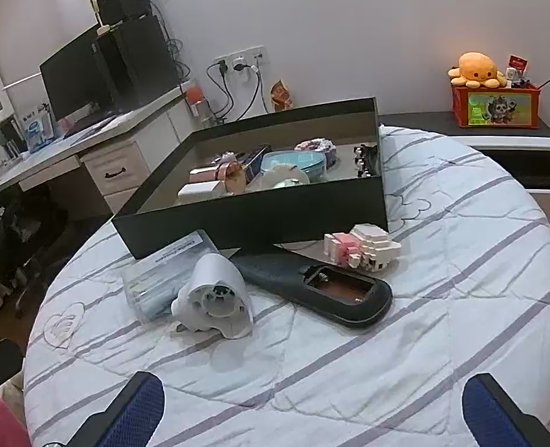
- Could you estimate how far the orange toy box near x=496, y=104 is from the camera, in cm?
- 106 centimeters
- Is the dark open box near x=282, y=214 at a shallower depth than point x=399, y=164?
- yes
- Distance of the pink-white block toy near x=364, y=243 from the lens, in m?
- 0.26 meters
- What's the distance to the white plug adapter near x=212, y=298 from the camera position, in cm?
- 25 centimeters
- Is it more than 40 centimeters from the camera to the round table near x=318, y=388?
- no
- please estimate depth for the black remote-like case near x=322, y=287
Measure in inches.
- 10 inches
